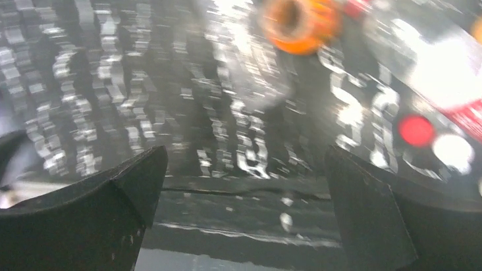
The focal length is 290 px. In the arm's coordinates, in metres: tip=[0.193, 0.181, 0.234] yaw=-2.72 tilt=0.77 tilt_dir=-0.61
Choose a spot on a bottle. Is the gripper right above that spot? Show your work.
Bottle: at (472, 86)
Going straight down, the gripper lands at: (326, 93)
Error right in the image ≈ 0.128 m
Error up in the image ≈ 0.022 m
Image right, in the arm's axes = (cos(yaw), sin(yaw)) = (cos(-2.72), sin(-2.72)) = (-0.912, -0.409)
Image up, in the arm's axes = (-sin(yaw), cos(yaw)) = (0.409, -0.912)
Move = error right * image right + error up * image up = 0.128 * (-0.912, -0.409) + 0.022 * (0.409, -0.912) = (-0.108, -0.072) m
Target = tip + move = (0.193, 0.181) + (-0.108, -0.072) = (0.085, 0.109) m
Distance to move = sqrt((-0.108)^2 + (-0.072)^2) = 0.130 m
Lined up (within 0.02 m)? 0.130 >= 0.02, so no
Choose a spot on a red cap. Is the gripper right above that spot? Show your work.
Red cap: at (357, 2)
Going straight down, the gripper lands at: (326, 93)
Error right in the image ≈ 0.028 m
Error up in the image ≈ 0.099 m
Image right, in the arm's axes = (cos(yaw), sin(yaw)) = (cos(-2.72), sin(-2.72)) = (-0.912, -0.409)
Image up, in the arm's axes = (-sin(yaw), cos(yaw)) = (0.409, -0.912)
Move = error right * image right + error up * image up = 0.028 * (-0.912, -0.409) + 0.099 * (0.409, -0.912) = (0.015, -0.102) m
Target = tip + move = (0.193, 0.181) + (0.015, -0.102) = (0.208, 0.079) m
Distance to move = sqrt(0.015^2 + (-0.102)^2) = 0.103 m
Lined up (within 0.02 m)? 0.103 >= 0.02, so no
